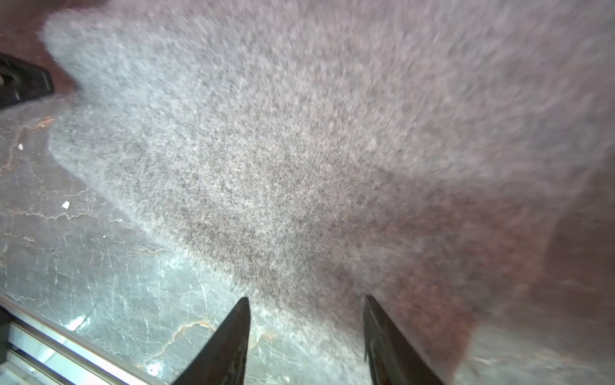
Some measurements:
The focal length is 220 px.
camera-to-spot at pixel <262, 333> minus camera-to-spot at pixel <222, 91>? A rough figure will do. Depth difference is 0.03 m.
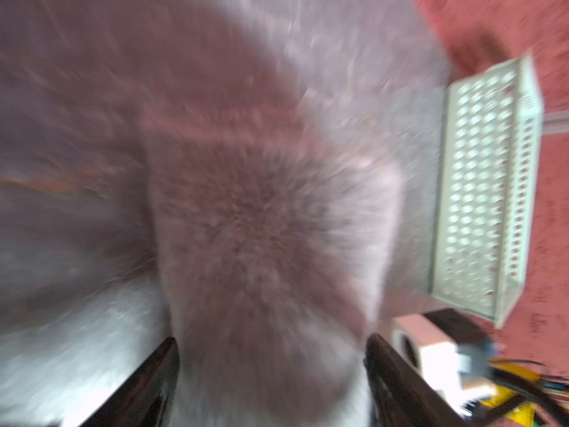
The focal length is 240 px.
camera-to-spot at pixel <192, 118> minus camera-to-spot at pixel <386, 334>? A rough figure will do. Depth difference is -0.17 m.
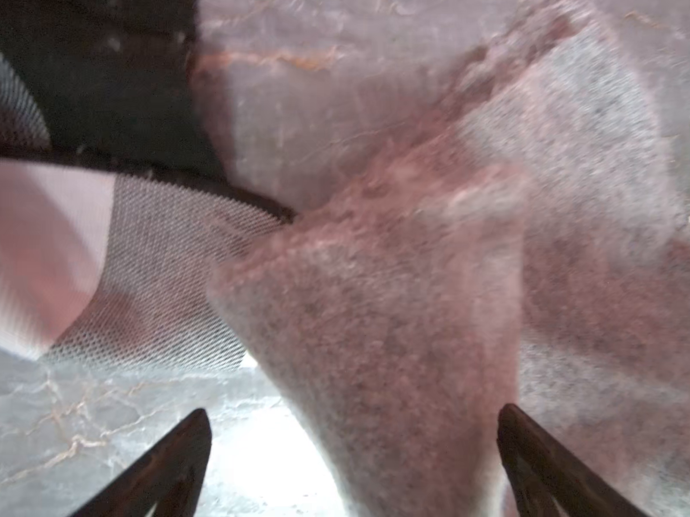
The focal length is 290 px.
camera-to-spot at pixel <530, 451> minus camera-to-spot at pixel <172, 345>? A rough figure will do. Depth difference is -0.07 m.
